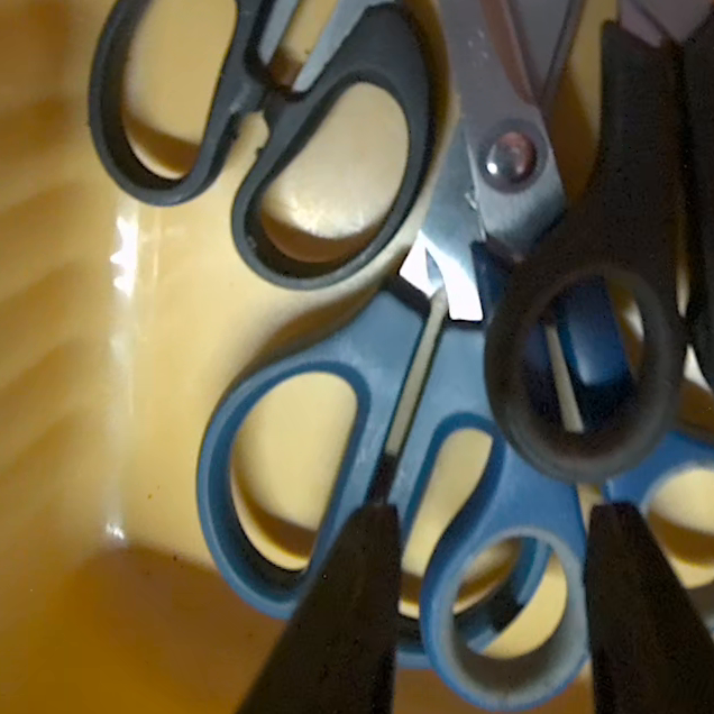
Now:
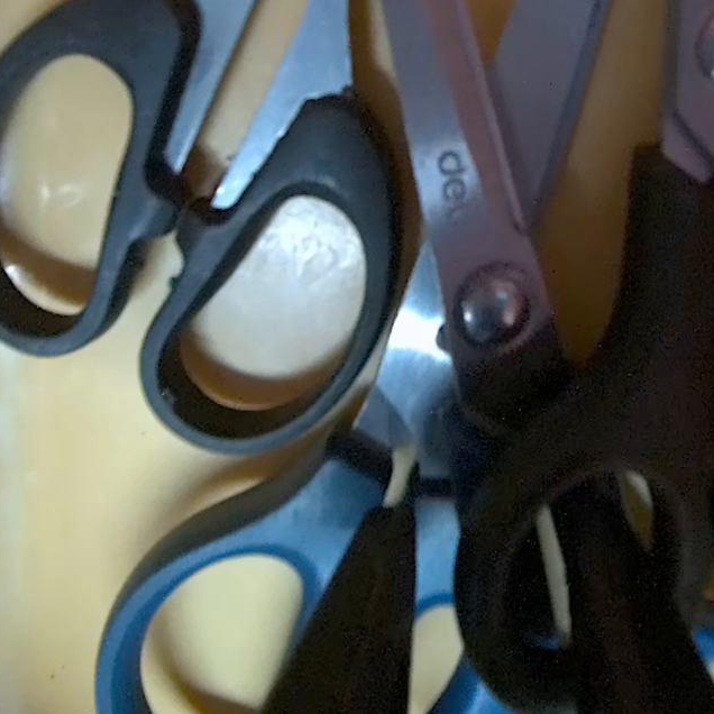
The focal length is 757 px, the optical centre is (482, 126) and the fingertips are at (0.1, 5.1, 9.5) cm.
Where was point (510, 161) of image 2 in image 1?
[520, 44]
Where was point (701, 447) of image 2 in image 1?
[667, 267]
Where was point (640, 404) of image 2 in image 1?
[617, 223]
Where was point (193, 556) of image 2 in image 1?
[273, 369]
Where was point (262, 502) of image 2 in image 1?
[326, 328]
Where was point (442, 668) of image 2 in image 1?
[473, 473]
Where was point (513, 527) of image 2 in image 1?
[522, 319]
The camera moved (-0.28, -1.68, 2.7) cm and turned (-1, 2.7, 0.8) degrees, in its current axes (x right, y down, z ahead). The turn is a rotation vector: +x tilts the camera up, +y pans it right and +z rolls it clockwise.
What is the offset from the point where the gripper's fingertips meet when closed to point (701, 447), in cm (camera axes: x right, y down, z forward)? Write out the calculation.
Same point in image 1: (667, 267)
Lens distortion: small
Without the rotation = (667, 267) rotated by (1, -2.7, -0.8) degrees = (631, 250)
Disparity in y = 250 - 447 = -197 px
Pixels from centre = 250 - 126 = 124 px
Depth = (focal length × move down - pixels from centre × move ahead) / disparity = (757 × (-1.68) - 124 × 2.7) / (-197) = (-1271.76 - 334.8) / (-197) = -1606.56 / (-197) = 8.2 cm
Right of the camera ≈ 2.3 cm
Down from the camera ≈ 3.2 cm
From the fingertips = (right, down, depth) - fingertips = (2.3, 3.2, 8.2) - (0.1, 5.1, 9.5) = (2.2, -1.9, -1.3) cm
If I closed now, would that point be between the fingertips? no
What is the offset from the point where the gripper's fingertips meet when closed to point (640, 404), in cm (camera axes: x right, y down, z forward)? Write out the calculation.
Same point in image 1: (617, 223)
Lens distortion: small
Without the rotation = (617, 223) rotated by (1, -2.7, -0.8) degrees = (581, 207)
Disparity in y = 207 - 404 = -197 px
Pixels from centre = 207 - 126 = 81 px
Depth = (focal length × move down - pixels from centre × move ahead) / disparity = (757 × (-1.68) - 81 × 2.7) / (-197) = (-1271.76 - 218.7) / (-197) = -1490.46 / (-197) = 7.6 cm
Right of the camera ≈ 1.6 cm
Down from the camera ≈ 2.6 cm
From the fingertips = (right, down, depth) - fingertips = (1.6, 2.6, 7.6) - (0.1, 5.1, 9.5) = (1.5, -2.5, -1.9) cm
If I closed now, would that point be between the fingertips? no
